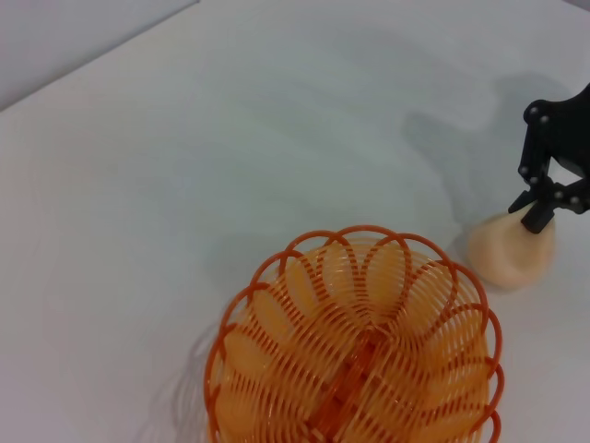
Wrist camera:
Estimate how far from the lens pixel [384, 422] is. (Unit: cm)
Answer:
29.1 cm
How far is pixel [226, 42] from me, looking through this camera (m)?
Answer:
0.523 m
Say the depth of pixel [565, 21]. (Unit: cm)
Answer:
70.5 cm
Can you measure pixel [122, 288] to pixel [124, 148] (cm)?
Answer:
12.2 cm
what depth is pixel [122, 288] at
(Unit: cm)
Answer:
32.9 cm
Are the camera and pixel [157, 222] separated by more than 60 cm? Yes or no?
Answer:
No
